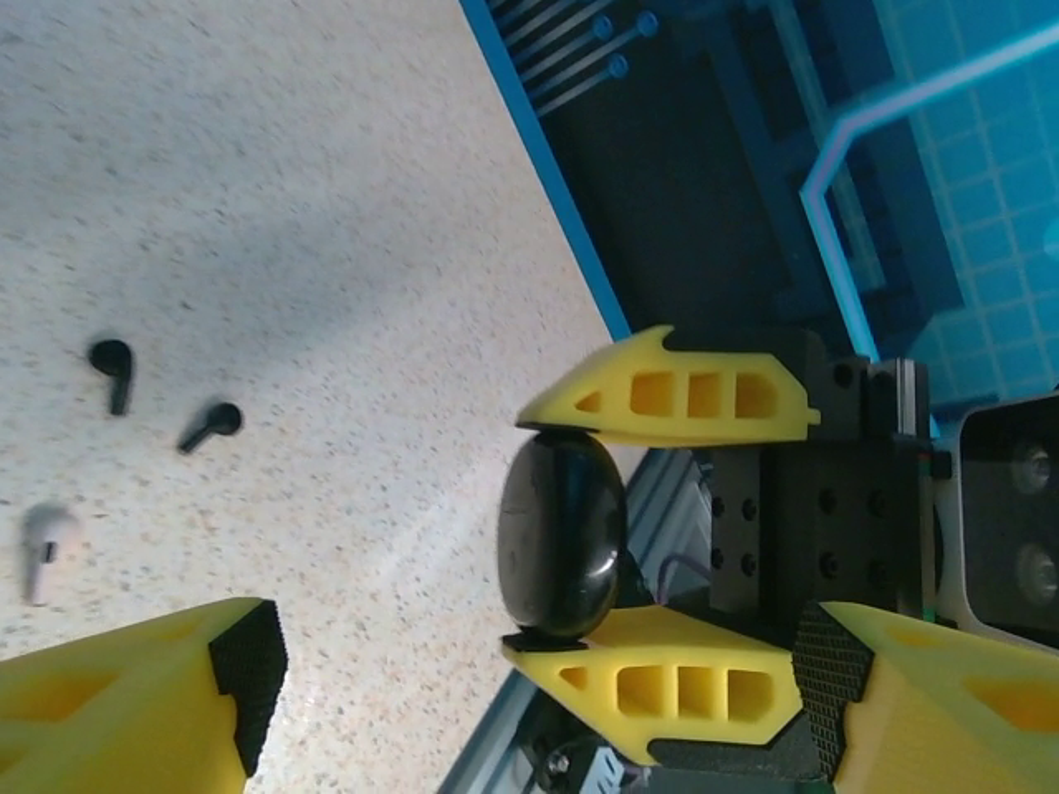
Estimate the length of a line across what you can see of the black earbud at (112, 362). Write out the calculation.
Actual span ≈ 2.6 cm
Endpoints: (104, 341), (128, 399)
Apparent span = √((128 − 104)² + (399 − 341)²) = 63 px
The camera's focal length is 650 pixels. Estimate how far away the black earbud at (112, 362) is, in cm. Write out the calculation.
Depth = focal length × actual span / apparent span = 650 × 2.6 / 63 = 26.8 cm
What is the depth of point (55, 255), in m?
0.27
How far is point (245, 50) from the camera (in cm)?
37.2
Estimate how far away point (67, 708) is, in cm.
6.6
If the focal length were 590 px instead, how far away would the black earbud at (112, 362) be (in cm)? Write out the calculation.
Depth = focal length × actual span / apparent span = 590 × 2.6 / 63 = 24.3 cm
